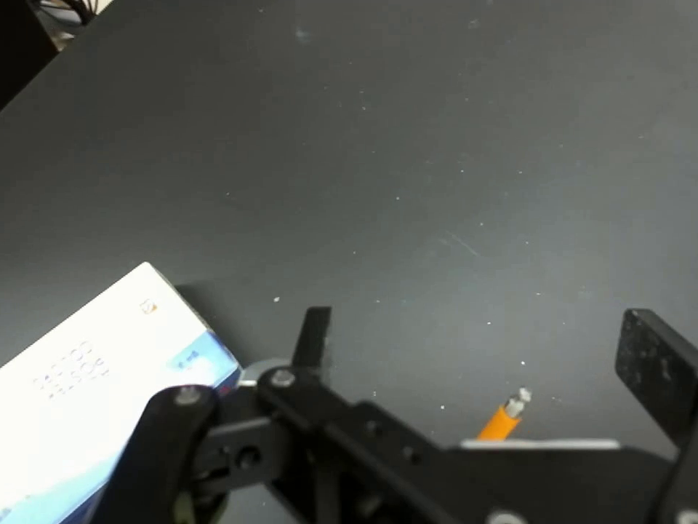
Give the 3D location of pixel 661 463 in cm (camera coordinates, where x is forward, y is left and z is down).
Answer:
(8.9, -5.4, 3.5)

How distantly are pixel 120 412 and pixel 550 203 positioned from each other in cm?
28.0

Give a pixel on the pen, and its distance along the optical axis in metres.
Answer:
(499, 425), 0.179 metres

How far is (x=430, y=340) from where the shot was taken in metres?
0.314

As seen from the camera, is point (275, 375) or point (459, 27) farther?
point (459, 27)

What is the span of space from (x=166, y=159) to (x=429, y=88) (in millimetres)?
182

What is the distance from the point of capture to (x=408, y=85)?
1.223 feet

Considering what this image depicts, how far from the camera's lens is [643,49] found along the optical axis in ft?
1.309

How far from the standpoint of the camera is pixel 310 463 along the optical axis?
0.100 metres

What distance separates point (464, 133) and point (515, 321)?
0.437ft

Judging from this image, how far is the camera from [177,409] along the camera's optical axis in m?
0.105

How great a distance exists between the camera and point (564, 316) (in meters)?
0.324

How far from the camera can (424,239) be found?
0.335 m

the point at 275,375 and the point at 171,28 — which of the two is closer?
the point at 275,375

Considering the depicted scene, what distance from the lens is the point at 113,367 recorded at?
0.255 metres

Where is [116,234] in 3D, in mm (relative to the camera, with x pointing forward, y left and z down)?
(323, 136, -16)

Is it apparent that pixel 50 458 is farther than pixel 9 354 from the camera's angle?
No

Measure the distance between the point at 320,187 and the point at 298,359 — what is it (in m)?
0.226
